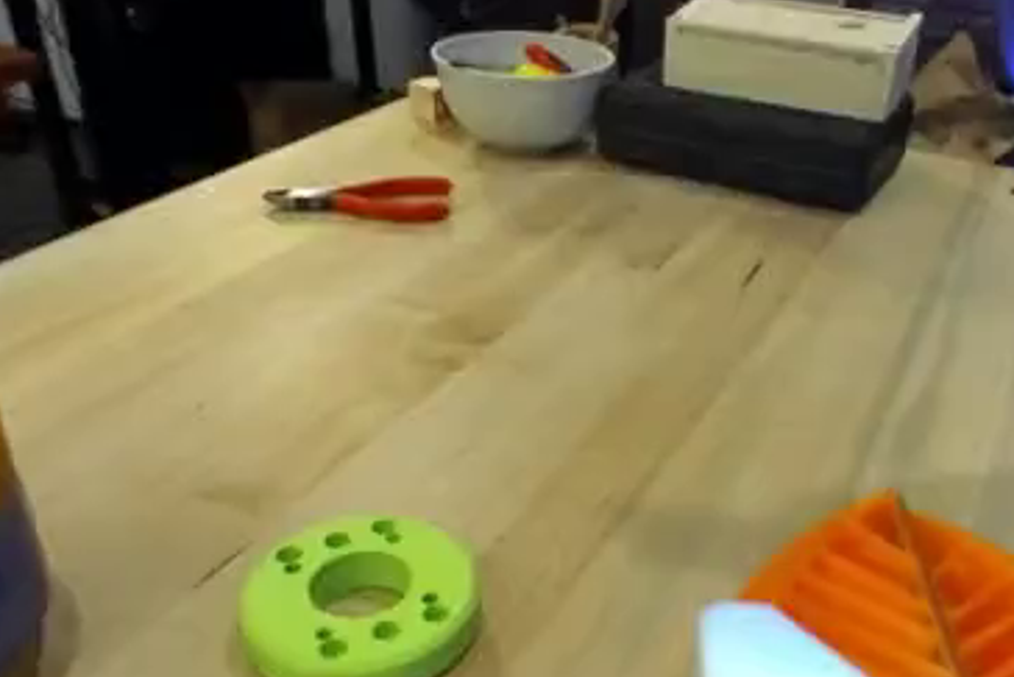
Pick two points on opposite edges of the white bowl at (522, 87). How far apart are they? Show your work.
Real size ~ 12.4 cm
Opposite edges: (444, 91), (597, 91)
Size in pixels = 597 - 444 = 153 px
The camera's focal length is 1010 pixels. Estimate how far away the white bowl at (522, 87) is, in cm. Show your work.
Distance = focal length * real size / size in pixels = 1010 * 12.4 / 153 = 81.9 cm
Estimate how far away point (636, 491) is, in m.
0.479
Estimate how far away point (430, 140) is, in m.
0.873
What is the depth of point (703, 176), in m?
0.827
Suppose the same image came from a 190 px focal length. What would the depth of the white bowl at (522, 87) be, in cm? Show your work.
Distance = focal length * real size / size in pixels = 190 * 12.4 / 153 = 15.4 cm
